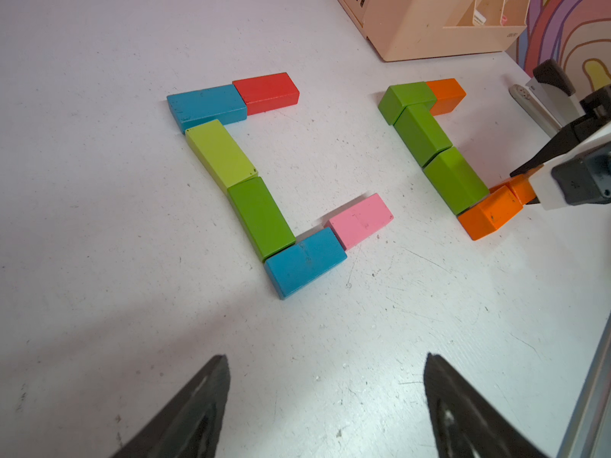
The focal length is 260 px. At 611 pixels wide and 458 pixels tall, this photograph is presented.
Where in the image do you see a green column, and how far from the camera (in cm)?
(439, 158), 26.6 cm

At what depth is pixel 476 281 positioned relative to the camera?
0.244 m

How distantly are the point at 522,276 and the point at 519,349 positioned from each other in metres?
0.076

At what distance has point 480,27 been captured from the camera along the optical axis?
0.367 metres

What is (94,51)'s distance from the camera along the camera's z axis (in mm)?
244

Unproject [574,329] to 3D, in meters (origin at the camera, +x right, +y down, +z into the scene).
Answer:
(0.284, 0.099, 0.250)

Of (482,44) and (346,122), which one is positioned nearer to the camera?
(346,122)

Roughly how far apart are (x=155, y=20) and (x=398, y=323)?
1.213 feet

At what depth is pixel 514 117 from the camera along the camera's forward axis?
0.385 m

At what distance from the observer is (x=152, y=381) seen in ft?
0.530

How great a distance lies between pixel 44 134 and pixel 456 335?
36.1 cm

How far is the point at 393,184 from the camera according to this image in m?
0.267

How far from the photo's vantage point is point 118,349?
0.539 ft

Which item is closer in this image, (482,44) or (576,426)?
(576,426)

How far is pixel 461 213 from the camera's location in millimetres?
271

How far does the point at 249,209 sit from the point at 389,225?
0.133 m

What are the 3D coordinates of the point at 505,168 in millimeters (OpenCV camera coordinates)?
(272, -78, 327)

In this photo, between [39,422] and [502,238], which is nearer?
[39,422]
